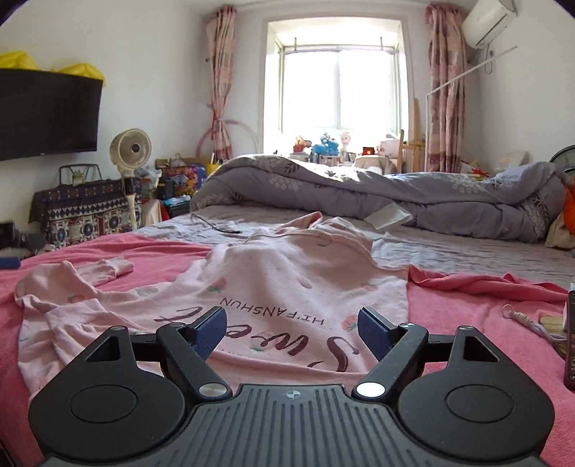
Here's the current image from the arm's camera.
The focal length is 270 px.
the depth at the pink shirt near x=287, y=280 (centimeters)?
About 34.4 centimetres
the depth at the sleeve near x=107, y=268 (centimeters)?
About 37.4 centimetres
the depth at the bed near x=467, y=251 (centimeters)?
About 65.2 centimetres
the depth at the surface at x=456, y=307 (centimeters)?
About 34.3 centimetres
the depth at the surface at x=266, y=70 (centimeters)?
About 228.3 centimetres
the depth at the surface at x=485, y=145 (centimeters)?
About 184.2 centimetres
